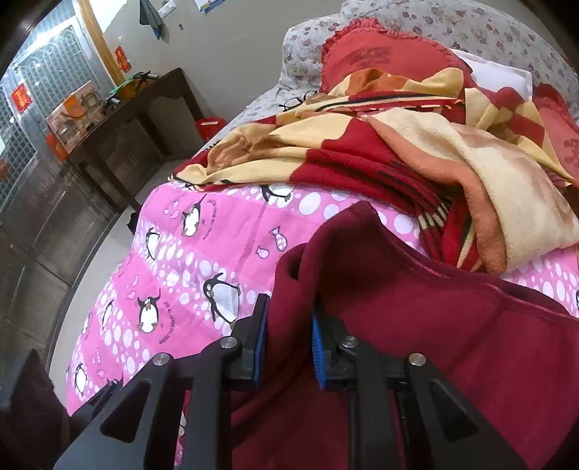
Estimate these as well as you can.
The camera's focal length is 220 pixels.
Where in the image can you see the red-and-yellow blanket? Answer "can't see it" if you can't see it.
x=398, y=152

